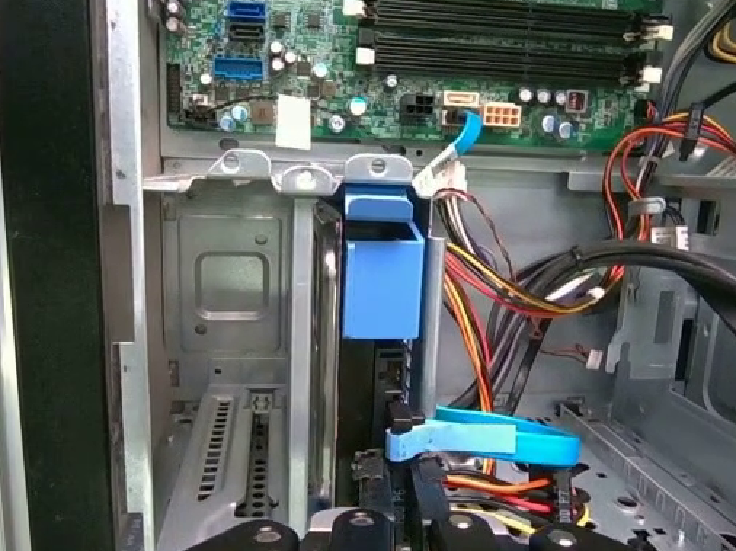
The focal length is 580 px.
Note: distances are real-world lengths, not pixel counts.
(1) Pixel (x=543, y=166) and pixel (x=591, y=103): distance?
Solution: 0.039 m
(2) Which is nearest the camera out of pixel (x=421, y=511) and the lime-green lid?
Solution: no lime-green lid in view
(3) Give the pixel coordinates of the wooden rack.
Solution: not found
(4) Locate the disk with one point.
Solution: (x=381, y=281)
